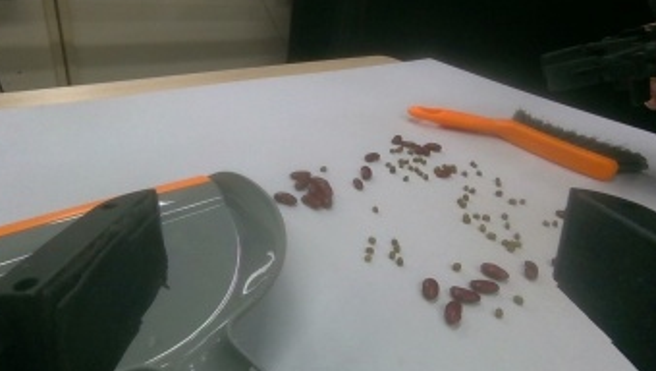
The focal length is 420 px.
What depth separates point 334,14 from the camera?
5.039 feet

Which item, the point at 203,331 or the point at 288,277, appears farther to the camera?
the point at 288,277

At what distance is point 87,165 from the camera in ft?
0.969

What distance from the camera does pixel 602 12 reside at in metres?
0.770

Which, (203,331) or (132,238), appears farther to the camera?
(203,331)

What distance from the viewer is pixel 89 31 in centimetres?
131.4

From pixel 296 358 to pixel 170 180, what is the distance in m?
0.166

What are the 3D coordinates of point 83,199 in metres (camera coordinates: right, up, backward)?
(-0.155, -0.009, -0.262)

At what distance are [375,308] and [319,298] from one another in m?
0.030

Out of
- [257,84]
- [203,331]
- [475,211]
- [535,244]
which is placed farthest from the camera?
[257,84]

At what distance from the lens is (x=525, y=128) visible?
17.41 inches

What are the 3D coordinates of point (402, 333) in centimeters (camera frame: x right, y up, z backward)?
(3.7, -7.3, -20.9)

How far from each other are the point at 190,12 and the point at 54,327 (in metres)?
1.643

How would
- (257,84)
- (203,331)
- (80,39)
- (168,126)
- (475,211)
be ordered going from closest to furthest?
(203,331) → (475,211) → (168,126) → (257,84) → (80,39)

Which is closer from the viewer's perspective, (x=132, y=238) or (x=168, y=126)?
(x=132, y=238)

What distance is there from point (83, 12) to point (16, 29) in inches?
7.66

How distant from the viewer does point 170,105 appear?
0.405 metres

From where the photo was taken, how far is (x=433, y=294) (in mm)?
233

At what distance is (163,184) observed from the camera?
28.6 cm

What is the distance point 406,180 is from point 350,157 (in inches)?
2.09

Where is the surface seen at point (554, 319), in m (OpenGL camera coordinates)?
(0.124, -0.073, -0.232)

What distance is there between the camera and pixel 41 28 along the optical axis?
3.982 feet

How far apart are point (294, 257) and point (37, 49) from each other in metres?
1.384
